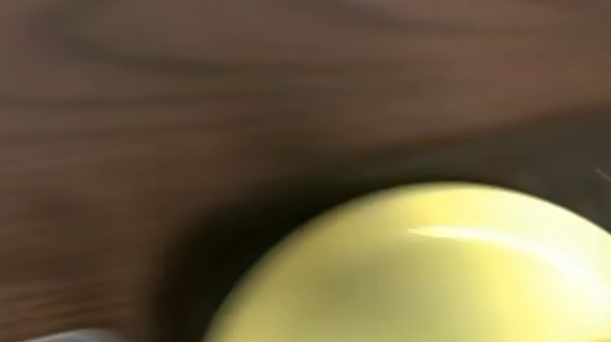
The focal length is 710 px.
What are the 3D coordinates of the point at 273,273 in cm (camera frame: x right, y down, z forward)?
(-1.0, 3.5, 24.5)

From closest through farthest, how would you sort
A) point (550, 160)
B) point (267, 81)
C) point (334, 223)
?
point (334, 223)
point (550, 160)
point (267, 81)

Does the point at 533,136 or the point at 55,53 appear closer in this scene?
the point at 533,136

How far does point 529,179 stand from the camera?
0.932 ft

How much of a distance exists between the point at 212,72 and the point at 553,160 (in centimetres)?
14.6

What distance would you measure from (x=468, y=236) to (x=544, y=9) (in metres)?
0.130

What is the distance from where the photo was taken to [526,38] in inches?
12.55

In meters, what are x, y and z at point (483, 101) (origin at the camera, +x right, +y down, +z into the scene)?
(0.077, -0.030, 0.303)

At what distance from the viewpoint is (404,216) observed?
25.8 cm

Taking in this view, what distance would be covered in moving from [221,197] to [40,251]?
66mm

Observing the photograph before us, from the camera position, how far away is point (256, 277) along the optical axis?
0.802 ft

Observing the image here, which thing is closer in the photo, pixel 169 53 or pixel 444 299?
pixel 444 299

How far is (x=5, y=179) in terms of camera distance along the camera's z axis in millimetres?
290

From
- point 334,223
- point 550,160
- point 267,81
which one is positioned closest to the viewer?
point 334,223

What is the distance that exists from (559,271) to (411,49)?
0.119 meters

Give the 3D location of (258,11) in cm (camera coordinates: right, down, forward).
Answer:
(-1.8, -6.8, 32.6)

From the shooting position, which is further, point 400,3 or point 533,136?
point 400,3

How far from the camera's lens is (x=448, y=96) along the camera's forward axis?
12.00 inches

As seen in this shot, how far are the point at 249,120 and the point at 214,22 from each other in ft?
0.165

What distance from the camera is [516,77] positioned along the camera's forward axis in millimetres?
309

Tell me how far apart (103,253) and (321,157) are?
0.291 feet

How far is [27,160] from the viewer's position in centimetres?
29.4

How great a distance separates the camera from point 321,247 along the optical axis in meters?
0.252
